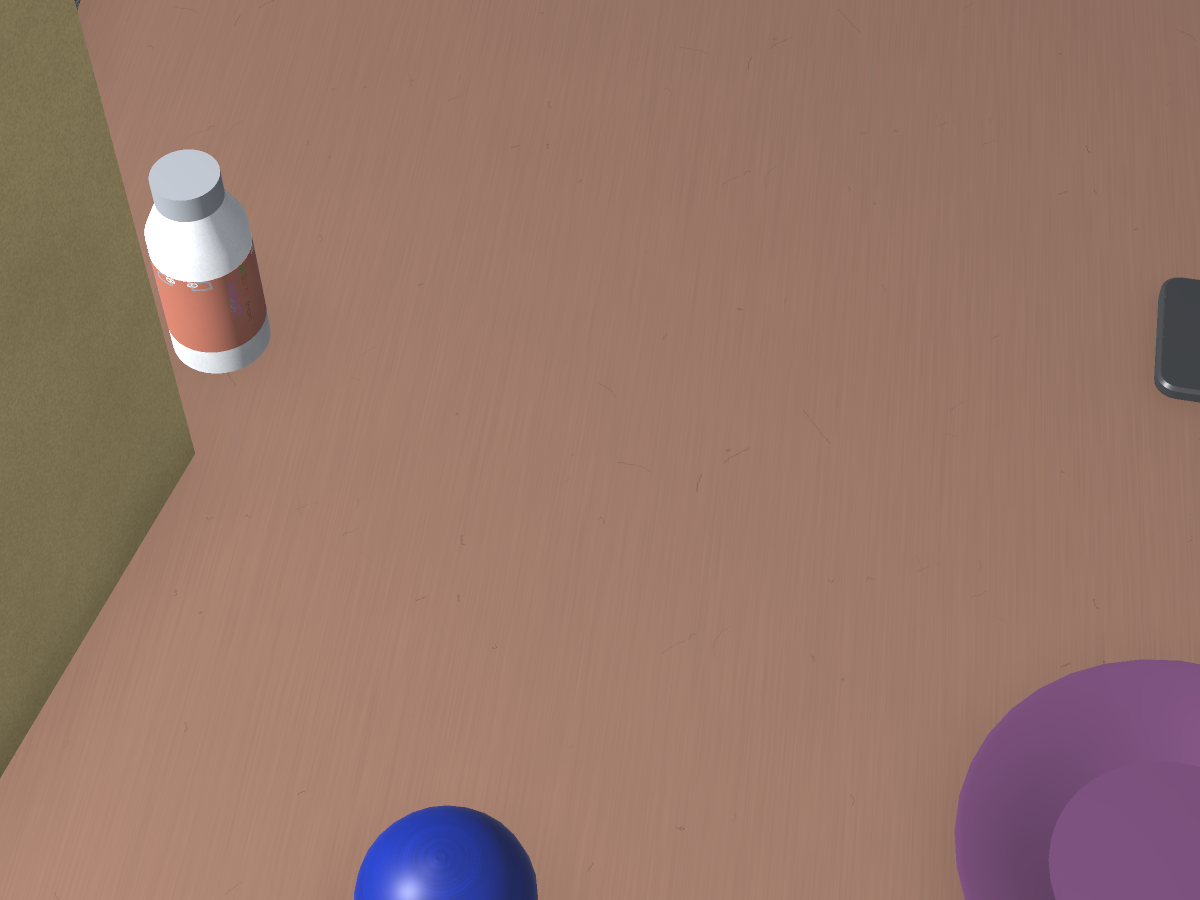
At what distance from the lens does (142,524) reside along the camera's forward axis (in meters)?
0.90

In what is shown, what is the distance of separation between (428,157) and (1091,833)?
1.509 ft

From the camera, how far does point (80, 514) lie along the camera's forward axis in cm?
84.3

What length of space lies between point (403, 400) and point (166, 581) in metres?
0.14

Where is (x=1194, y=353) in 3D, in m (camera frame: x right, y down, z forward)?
(0.267, -0.043, 0.955)

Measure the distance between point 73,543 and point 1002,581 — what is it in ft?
1.25

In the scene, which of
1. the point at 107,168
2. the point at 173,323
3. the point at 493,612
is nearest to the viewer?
the point at 107,168

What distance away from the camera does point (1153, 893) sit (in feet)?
2.63

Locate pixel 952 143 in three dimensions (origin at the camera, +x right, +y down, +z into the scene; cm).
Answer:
(17.4, -15.1, 104.7)

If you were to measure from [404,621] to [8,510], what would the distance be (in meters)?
0.17

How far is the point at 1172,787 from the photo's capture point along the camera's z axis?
2.719ft

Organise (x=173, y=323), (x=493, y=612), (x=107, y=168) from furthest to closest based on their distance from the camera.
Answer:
(x=173, y=323)
(x=493, y=612)
(x=107, y=168)

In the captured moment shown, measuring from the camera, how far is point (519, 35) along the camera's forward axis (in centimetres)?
109.7

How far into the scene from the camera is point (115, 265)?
813 mm

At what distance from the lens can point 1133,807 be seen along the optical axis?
0.82 metres

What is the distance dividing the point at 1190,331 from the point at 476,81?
374mm

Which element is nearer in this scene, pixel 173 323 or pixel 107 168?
pixel 107 168

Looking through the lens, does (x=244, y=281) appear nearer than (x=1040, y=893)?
No

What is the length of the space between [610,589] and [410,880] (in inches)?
7.43

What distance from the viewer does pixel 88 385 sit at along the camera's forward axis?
2.686ft

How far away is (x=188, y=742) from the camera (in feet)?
2.78

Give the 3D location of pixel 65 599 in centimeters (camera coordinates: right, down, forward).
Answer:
(-21.4, 6.0, 85.1)
